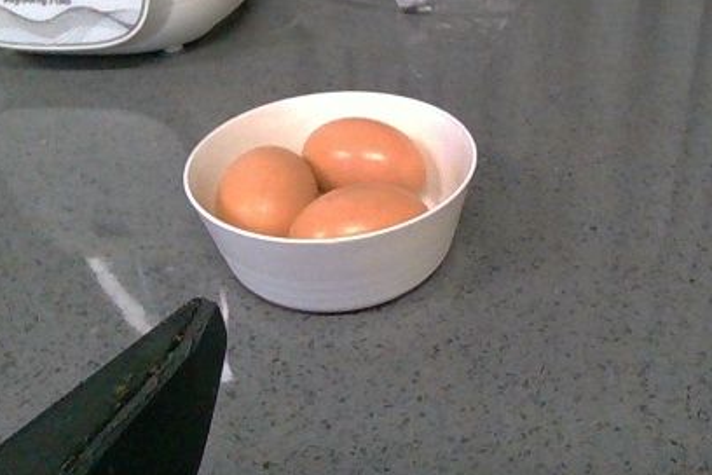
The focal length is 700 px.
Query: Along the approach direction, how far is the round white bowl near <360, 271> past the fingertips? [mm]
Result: Approximately 119mm.
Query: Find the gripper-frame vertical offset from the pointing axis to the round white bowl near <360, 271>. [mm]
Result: 88mm down.
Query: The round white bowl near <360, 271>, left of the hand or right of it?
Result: Left.
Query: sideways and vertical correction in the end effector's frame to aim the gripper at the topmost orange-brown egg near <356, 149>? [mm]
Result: 44mm to the left, 77mm down.
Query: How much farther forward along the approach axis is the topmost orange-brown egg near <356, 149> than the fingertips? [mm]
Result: Approximately 189mm.
